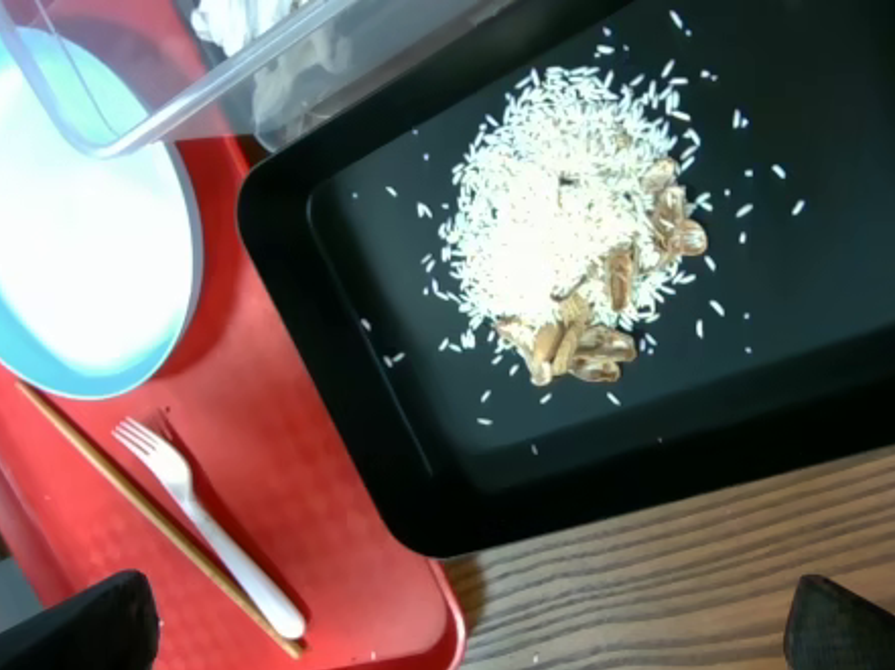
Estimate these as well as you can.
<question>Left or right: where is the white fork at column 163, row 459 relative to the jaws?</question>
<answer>left</answer>
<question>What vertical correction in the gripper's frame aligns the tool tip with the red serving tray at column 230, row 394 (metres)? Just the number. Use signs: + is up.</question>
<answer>-0.091</answer>
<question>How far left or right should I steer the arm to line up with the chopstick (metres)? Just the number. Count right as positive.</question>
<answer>-0.195</answer>
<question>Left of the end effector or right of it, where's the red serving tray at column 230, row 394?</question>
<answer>left</answer>
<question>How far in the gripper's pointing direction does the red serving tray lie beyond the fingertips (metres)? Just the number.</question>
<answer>0.242</answer>
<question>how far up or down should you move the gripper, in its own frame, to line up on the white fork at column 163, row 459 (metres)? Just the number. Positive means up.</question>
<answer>-0.134</answer>
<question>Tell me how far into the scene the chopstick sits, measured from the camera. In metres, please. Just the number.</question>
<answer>0.389</answer>
